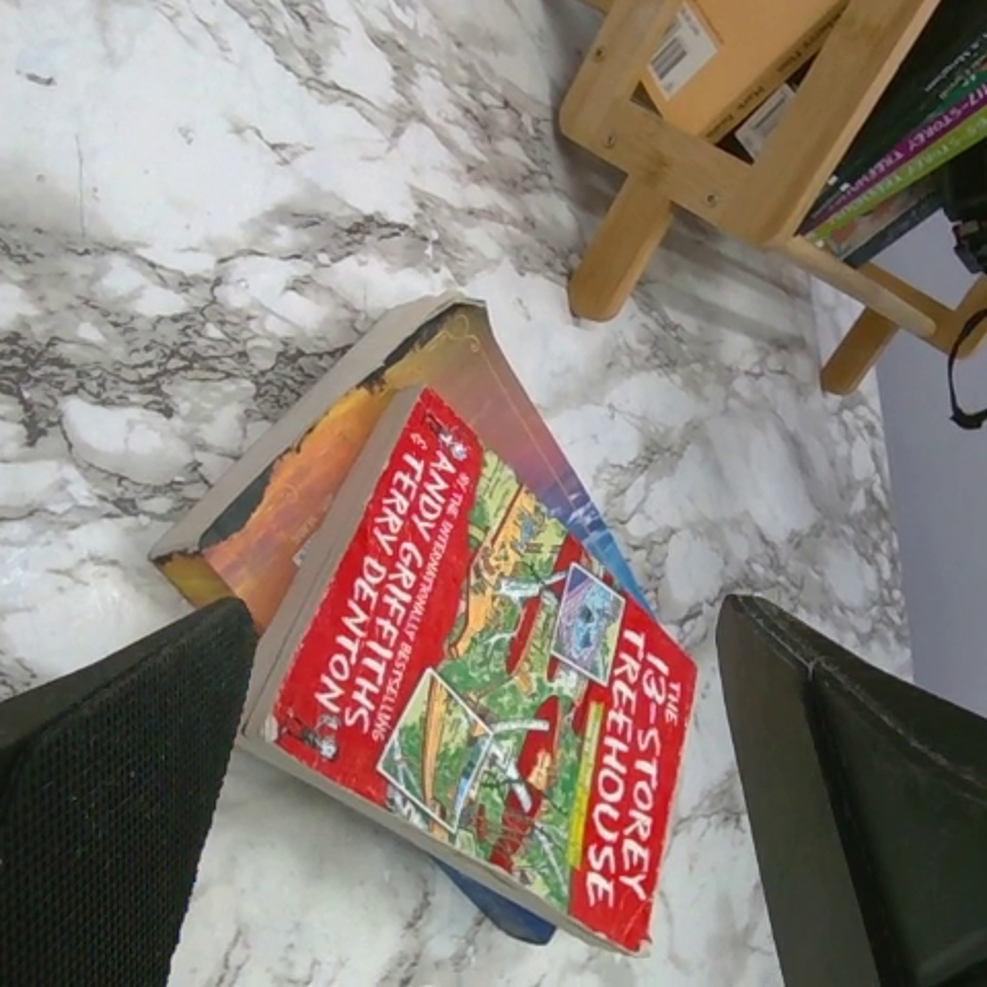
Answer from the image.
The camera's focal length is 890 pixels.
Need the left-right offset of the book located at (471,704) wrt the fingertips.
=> 11 millimeters left.
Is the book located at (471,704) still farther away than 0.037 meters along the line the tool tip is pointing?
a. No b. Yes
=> b.
